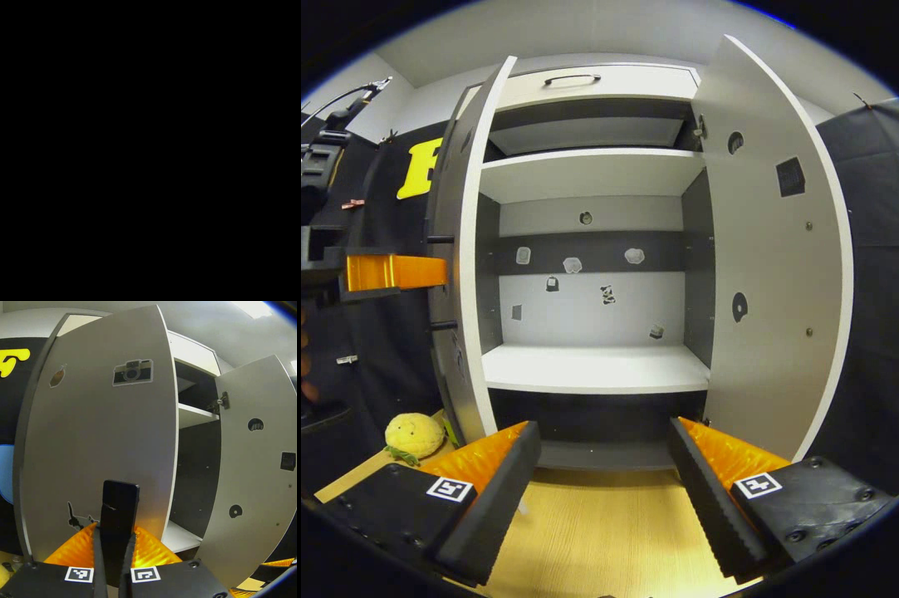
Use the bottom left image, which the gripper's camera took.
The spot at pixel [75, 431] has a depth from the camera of 17.7 cm.
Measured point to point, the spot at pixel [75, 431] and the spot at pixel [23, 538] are 28.0 cm apart.
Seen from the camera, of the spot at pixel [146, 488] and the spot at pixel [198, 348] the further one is the spot at pixel [198, 348].
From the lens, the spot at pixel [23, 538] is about 19.8 cm away.
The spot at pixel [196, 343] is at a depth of 44.2 cm.
